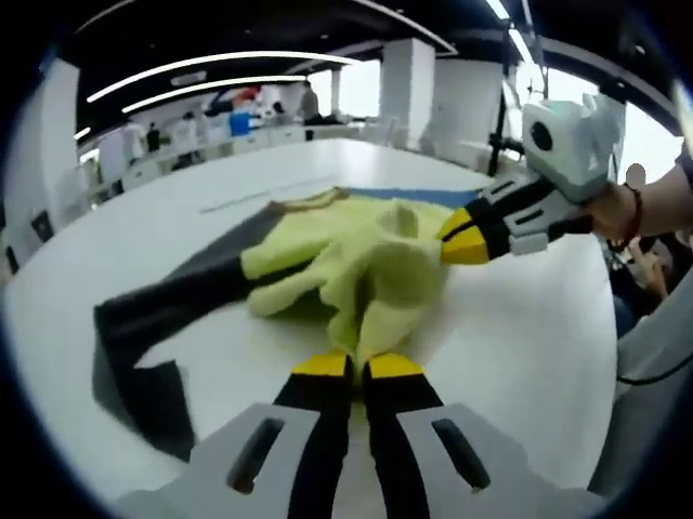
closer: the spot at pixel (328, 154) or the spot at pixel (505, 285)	the spot at pixel (505, 285)
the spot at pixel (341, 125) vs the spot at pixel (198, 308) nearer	the spot at pixel (198, 308)
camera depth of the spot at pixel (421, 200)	37.7cm
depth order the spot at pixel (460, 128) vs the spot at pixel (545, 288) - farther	the spot at pixel (460, 128)
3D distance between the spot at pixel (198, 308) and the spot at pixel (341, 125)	287.5cm
